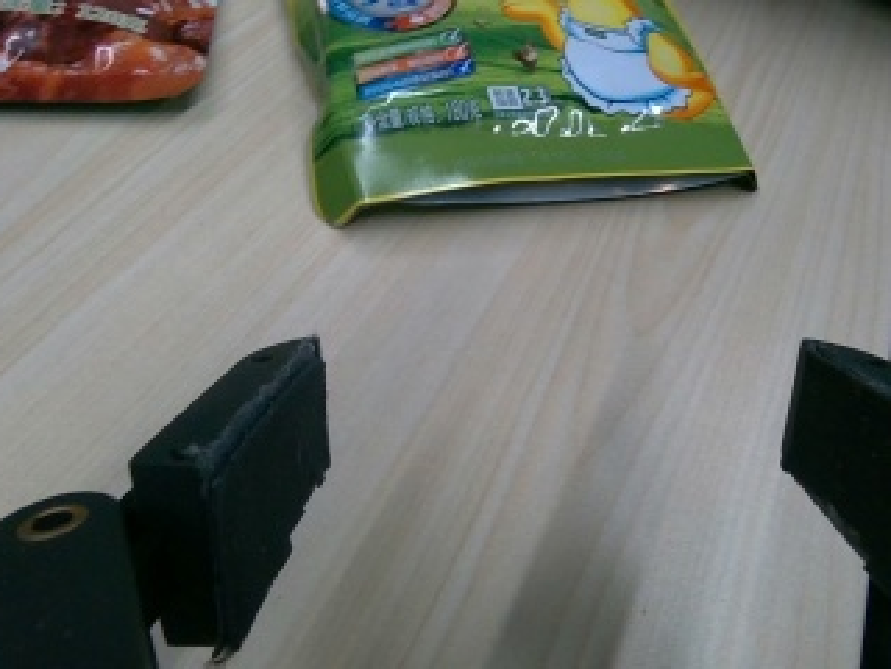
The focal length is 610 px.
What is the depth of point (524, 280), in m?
0.163
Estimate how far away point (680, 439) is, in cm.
14.5
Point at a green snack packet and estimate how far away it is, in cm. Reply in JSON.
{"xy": [513, 101], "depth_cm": 17.5}
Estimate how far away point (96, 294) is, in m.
0.141
